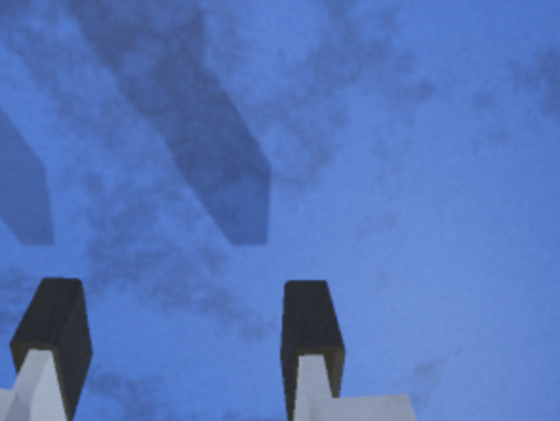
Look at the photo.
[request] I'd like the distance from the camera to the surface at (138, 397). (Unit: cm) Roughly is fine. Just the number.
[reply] 16
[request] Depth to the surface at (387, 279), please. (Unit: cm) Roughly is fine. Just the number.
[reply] 15
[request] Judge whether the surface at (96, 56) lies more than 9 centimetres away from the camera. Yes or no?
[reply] Yes.
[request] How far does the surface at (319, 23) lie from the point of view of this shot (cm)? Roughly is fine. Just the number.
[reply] 12
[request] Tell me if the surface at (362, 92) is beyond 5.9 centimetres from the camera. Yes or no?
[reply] Yes.
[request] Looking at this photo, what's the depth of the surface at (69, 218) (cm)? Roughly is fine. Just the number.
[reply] 14
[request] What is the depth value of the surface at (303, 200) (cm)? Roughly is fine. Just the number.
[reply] 14
